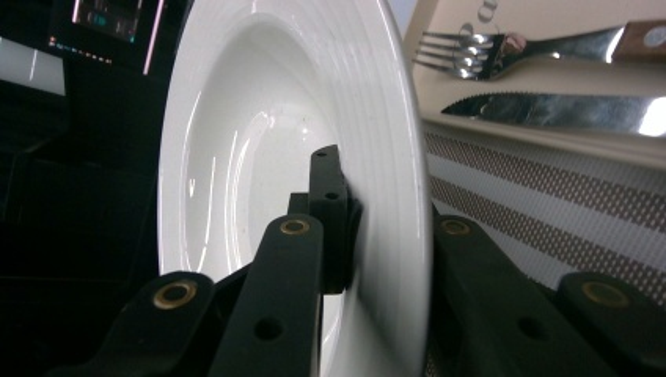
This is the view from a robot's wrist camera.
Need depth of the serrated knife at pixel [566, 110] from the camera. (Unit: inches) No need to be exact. 5 in
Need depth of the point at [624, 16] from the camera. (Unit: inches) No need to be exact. 5 in
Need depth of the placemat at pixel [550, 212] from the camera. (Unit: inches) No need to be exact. 5 in
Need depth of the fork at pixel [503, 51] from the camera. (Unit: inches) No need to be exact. 7 in
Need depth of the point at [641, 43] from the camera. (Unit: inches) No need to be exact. 4 in
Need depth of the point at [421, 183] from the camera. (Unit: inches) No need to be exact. 3 in
